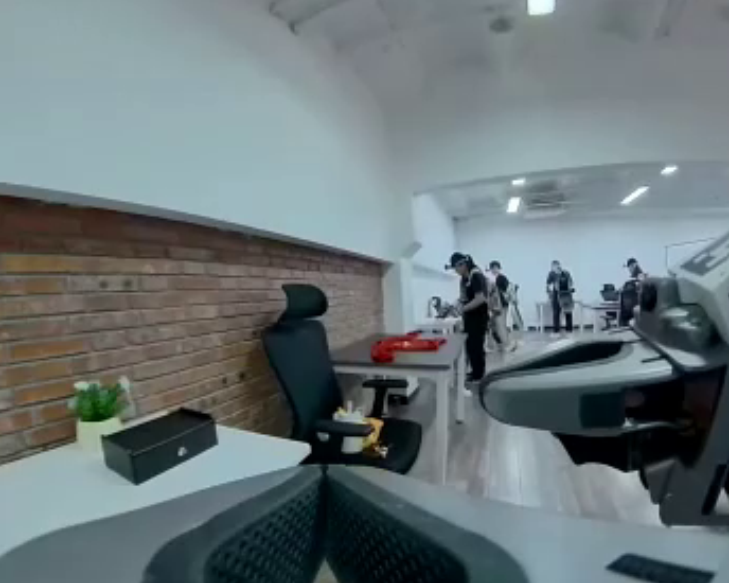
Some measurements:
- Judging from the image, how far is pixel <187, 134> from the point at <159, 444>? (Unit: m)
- ~1.031 m
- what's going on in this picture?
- it's a robot's view of a bright indoor workspace with desks, an office chair and a few people standing in the background.
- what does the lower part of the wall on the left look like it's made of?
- brick
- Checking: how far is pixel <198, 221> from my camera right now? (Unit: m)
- ~1.112 m
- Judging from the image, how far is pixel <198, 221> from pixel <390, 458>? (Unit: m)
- ~1.253 m
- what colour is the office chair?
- black
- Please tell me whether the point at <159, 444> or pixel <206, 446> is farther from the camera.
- pixel <206, 446>
